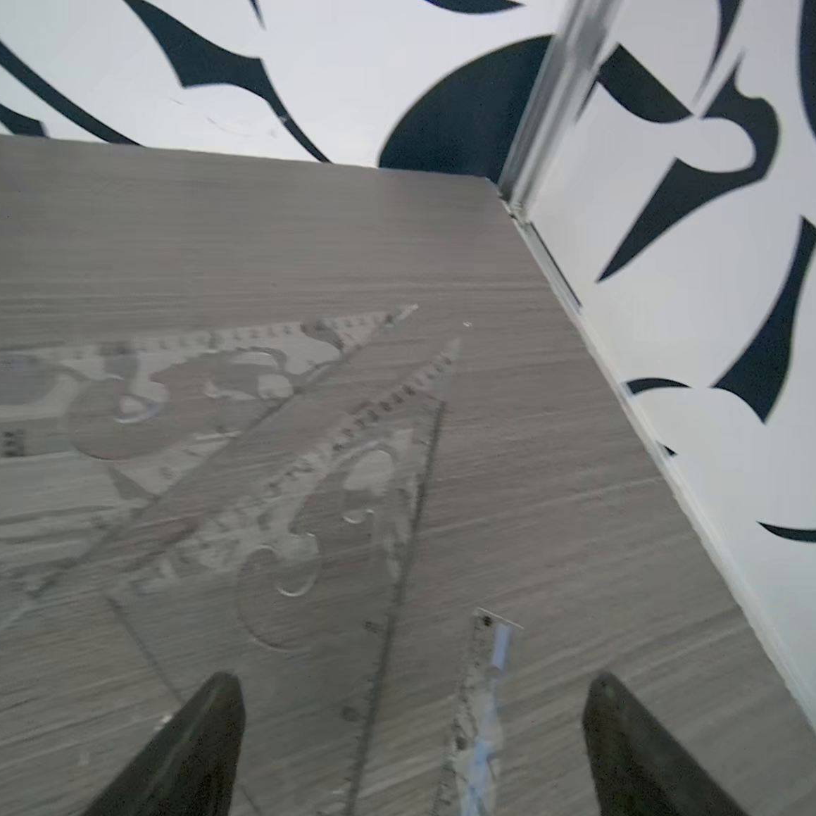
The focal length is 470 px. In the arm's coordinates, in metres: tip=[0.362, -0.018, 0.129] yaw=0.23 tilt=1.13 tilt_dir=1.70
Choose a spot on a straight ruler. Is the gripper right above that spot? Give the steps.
Straight ruler: pixel (480, 695)
Going straight down, the gripper lands at: (368, 756)
Gap right in the picture ≈ 0.048 m
Gap up in the picture ≈ 0.023 m
Picture right, in the arm's axes = (cos(yaw), sin(yaw)) = (cos(0.23), sin(0.23)) = (0.974, 0.228)
Picture up, in the arm's axes = (-sin(yaw), cos(yaw)) = (-0.228, 0.974)
Move = gap right × picture right + gap up × picture up = 0.048 × (0.974, 0.228) + 0.023 × (-0.228, 0.974) = (0.042, 0.033) m
Goal = tip + move = (0.362, -0.018) + (0.042, 0.033) = (0.404, 0.015) m
Length of the move = √(0.042² + 0.033²) = 0.053 m
Lined up (within 0.02 m)? 0.053 ≥ 0.02, so no
